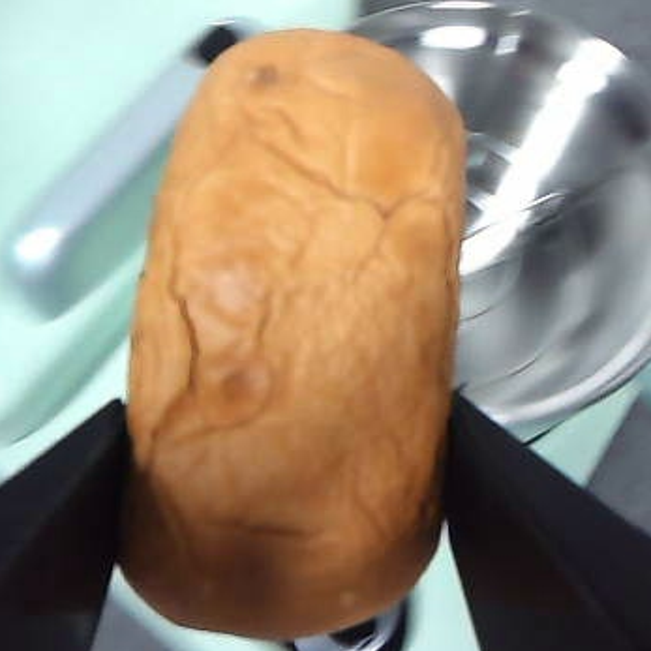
the potato at (293, 327) width across - 4.2 centimeters
the potato at (293, 327) distance from lens - 10.3 centimeters
real length of the potato at (293, 327) - 8.5 centimeters
